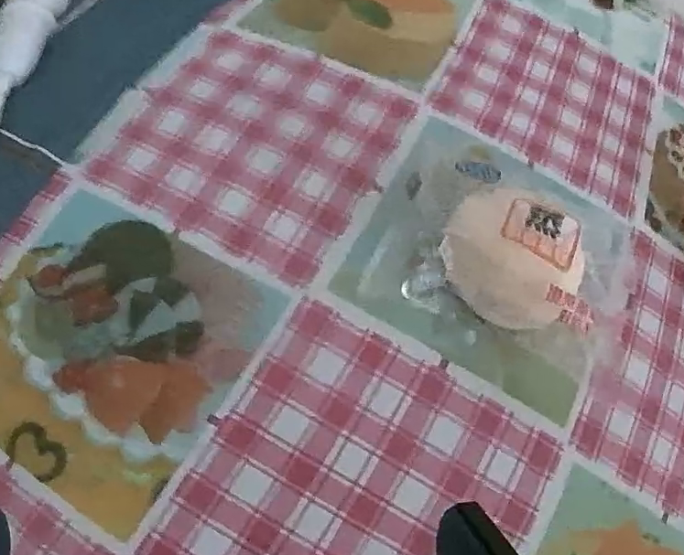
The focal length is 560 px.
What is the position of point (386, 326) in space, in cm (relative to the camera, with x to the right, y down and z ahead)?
(1.8, 1.9, 22.4)

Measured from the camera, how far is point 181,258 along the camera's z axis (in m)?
0.229

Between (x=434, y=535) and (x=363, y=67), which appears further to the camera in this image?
(x=363, y=67)

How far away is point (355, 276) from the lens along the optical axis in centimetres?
23.3

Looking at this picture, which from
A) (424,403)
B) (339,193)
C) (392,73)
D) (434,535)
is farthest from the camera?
(392,73)

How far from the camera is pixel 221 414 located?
0.200m

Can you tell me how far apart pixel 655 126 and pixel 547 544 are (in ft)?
0.818

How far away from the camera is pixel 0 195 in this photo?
0.237 metres

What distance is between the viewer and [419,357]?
0.720 ft

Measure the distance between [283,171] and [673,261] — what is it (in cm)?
20.4

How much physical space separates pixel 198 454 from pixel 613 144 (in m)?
0.271

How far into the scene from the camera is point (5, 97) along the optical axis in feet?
0.878

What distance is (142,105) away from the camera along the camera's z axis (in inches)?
10.55

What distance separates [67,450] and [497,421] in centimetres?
16.7

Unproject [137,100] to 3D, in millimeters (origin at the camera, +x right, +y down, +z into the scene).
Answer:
(-101, -95, 270)

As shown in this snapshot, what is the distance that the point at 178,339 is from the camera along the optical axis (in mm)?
212

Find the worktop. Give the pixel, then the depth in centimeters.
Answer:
(314, 475), 19.4 centimeters

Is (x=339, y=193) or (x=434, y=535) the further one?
(x=339, y=193)
